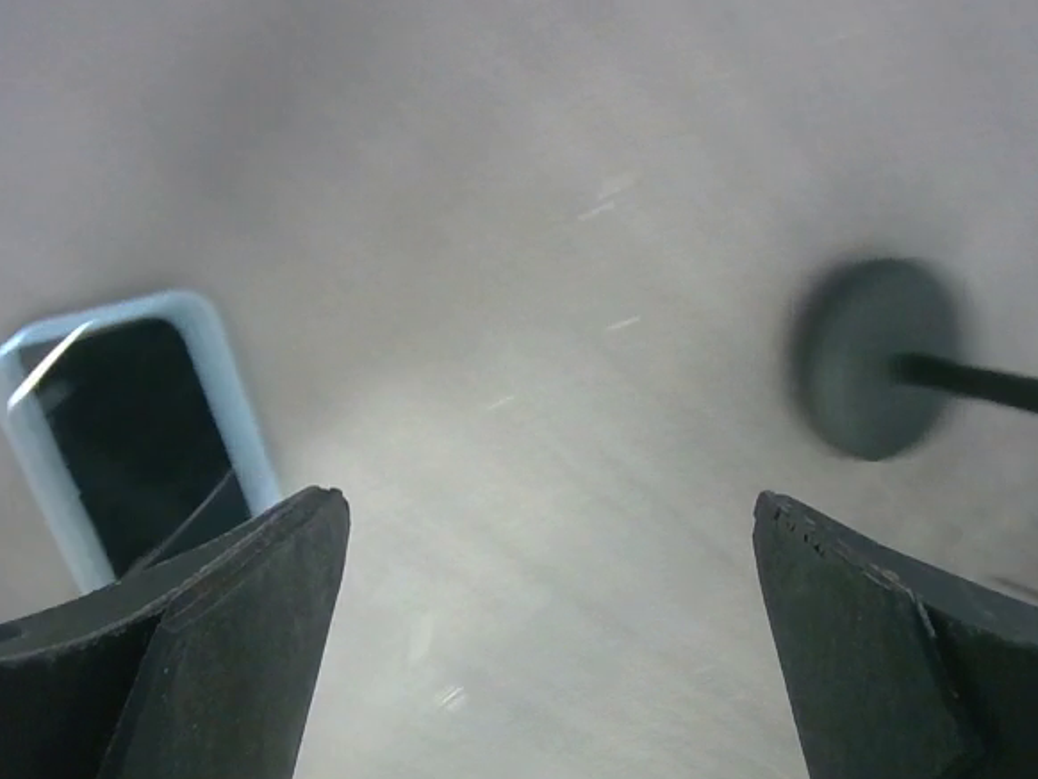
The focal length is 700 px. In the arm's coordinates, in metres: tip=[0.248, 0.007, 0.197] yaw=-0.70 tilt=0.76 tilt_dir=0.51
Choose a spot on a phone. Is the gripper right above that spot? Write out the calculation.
Phone: pixel (129, 425)
Spot straight below the gripper: (423, 394)
Offset right in the picture ~ -0.121 m
Offset up in the picture ~ -0.007 m
Picture right, in the arm's axes = (cos(yaw), sin(yaw)) = (cos(-0.70), sin(-0.70)) = (0.765, -0.644)
Picture up, in the arm's axes = (-sin(yaw), cos(yaw)) = (0.644, 0.765)
Move = offset right * picture right + offset up * picture up = -0.121 * (0.765, -0.644) + (-0.007) * (0.644, 0.765) = (-0.097, 0.073) m
New position = tip + move = (0.248, 0.007) + (-0.097, 0.073) = (0.151, 0.080) m
Length of the move = sqrt((-0.097)**2 + 0.073**2) = 0.121 m
Lined up (within 0.02 m)? 0.121 >= 0.02, so no
